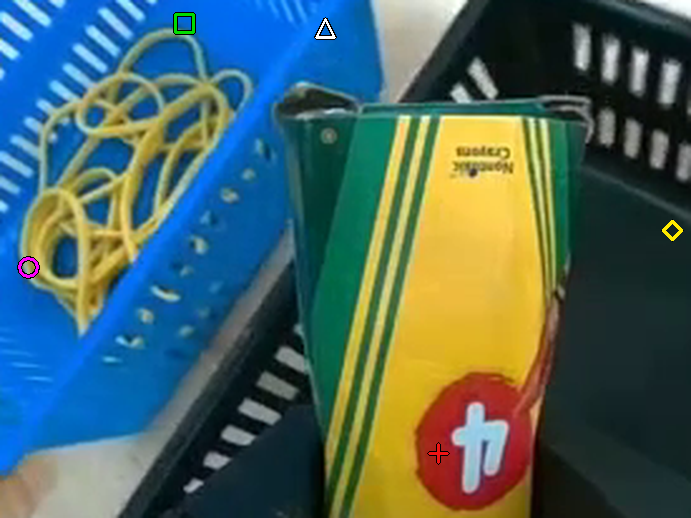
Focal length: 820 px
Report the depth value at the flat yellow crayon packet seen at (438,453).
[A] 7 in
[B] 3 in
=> [B] 3 in
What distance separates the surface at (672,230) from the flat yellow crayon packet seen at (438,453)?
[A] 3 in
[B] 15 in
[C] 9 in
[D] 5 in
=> [D] 5 in
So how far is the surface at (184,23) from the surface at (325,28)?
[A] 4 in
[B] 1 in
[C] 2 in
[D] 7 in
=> [A] 4 in
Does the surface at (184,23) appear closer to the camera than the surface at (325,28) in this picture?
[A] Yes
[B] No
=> [B] No
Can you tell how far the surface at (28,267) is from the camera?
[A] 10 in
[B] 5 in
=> [A] 10 in
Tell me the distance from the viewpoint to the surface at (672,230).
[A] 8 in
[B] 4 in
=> [A] 8 in
